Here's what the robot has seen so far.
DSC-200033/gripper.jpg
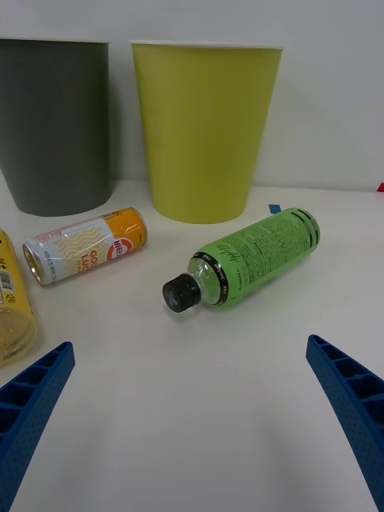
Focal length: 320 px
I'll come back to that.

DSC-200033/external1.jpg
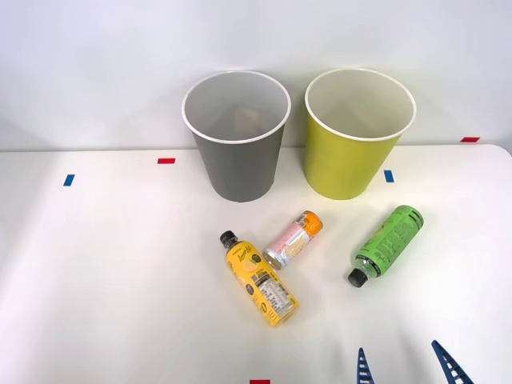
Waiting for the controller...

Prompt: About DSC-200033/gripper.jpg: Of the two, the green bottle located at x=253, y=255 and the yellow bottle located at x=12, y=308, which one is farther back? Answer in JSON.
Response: {"result": "green bottle"}

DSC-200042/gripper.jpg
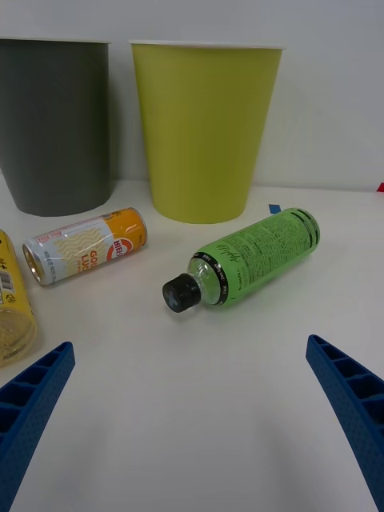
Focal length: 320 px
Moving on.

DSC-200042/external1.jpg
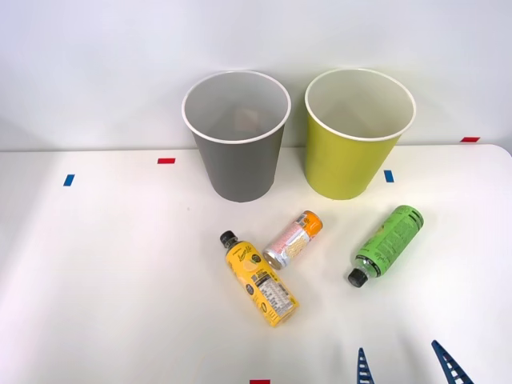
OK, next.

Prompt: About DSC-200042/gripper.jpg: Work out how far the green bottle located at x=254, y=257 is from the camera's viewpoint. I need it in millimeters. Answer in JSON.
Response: {"result_mm": 308}

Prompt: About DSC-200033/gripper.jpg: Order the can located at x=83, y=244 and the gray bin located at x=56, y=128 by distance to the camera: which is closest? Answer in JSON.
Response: {"result": "can"}

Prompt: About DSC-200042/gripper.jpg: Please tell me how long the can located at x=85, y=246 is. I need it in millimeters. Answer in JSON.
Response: {"result_mm": 137}

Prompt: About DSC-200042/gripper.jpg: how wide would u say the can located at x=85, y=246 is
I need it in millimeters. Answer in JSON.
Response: {"result_mm": 53}

